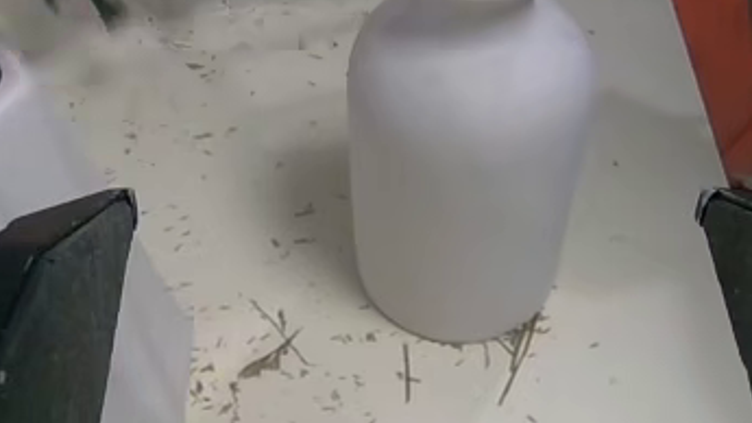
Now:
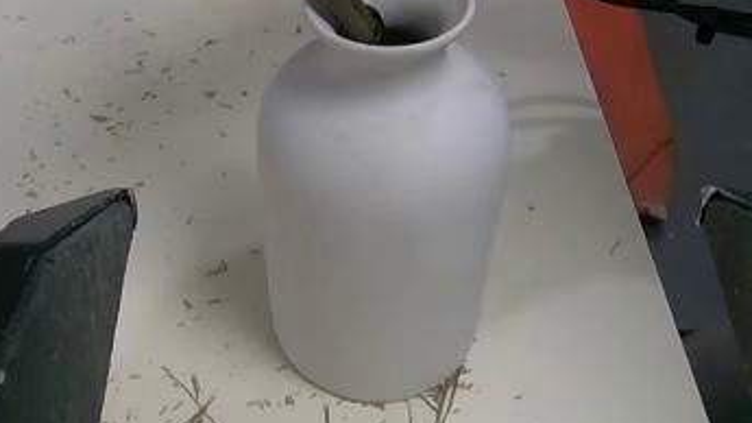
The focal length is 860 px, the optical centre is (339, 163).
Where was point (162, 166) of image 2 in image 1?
[253, 111]
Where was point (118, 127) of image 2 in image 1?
[214, 75]
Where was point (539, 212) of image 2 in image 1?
[624, 169]
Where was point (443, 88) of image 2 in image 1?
[530, 36]
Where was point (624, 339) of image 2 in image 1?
[704, 295]
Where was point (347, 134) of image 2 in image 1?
[435, 77]
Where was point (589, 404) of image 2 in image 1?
[665, 356]
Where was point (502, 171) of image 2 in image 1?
[586, 120]
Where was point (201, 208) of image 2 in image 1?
[291, 153]
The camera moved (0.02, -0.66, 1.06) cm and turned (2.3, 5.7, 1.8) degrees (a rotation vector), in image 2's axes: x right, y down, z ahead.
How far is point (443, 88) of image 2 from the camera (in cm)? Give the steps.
Match in image 1: (530, 36)
Lens distortion: small
With the camera's turn undone = (530, 36) rotated by (-2.3, -5.7, -1.8) degrees = (438, 68)
Shift in y = 68 − 88 = -20 px
Pixels from centre = 68 − 163 = -95 px
Depth = (focal length × move down − pixels from centre × move ahead) ÷ shift = (860 × (-0.66) − (-95) × 1.06) ÷ (-20) = (-567.6 − (-100.7)) ÷ (-20) = -466.9 ÷ (-20) = 23.3 cm
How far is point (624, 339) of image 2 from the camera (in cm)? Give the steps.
Match in image 1: (704, 295)
Lens distortion: small
With the camera's turn undone = (704, 295) rotated by (-2.3, -5.7, -1.8) degrees = (613, 315)
Shift in y = 315 − 339 = -24 px
Pixels from centre = 315 − 163 = 152 px
Depth = (focal length × move down − pixels from centre × move ahead) ÷ shift = (860 × (-0.66) − 152 × 1.06) ÷ (-24) = (-567.6 − 161.12) ÷ (-24) = -728.72 ÷ (-24) = 30.4 cm
